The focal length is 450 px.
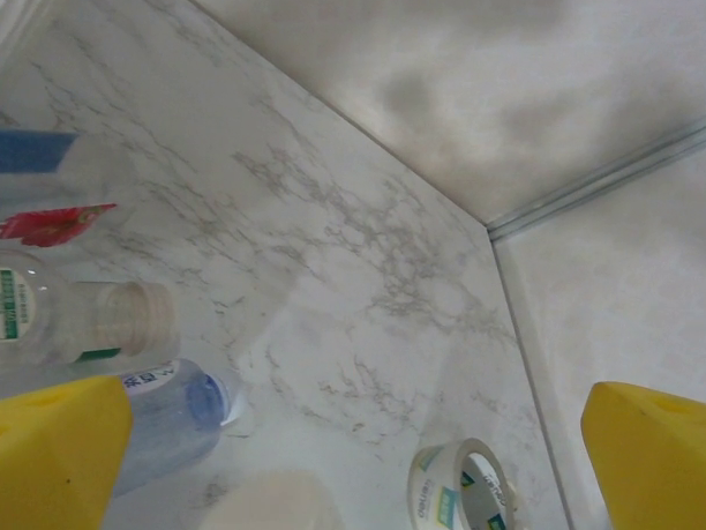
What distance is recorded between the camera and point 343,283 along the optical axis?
0.449m

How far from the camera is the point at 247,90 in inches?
17.96

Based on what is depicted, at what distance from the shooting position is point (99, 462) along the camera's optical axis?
0.283 ft

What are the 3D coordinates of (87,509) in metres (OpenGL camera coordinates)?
(-0.049, -0.045, -0.083)

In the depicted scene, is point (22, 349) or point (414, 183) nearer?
point (22, 349)

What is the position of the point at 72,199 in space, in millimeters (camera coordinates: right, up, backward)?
(-173, 41, -275)

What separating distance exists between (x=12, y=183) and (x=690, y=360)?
0.780 m

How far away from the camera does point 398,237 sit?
57.7cm

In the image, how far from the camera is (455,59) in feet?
1.782

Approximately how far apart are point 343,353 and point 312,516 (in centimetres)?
13.5

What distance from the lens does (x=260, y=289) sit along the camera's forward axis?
363 mm

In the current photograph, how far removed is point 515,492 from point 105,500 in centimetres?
56.0

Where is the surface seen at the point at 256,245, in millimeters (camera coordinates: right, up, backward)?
(-81, 17, -380)

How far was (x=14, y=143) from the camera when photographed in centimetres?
22.8

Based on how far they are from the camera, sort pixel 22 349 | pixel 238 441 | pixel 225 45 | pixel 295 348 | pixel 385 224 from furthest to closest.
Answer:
pixel 385 224 → pixel 225 45 → pixel 295 348 → pixel 238 441 → pixel 22 349

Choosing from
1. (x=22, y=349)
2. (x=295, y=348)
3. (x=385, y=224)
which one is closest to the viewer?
(x=22, y=349)

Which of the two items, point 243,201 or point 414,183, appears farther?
point 414,183

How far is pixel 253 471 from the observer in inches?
11.60

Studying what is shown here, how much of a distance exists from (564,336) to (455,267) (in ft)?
0.802

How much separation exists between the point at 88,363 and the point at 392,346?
294 millimetres

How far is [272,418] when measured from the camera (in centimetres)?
32.3

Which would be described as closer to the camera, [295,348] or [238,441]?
[238,441]

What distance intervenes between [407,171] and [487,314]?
250 mm
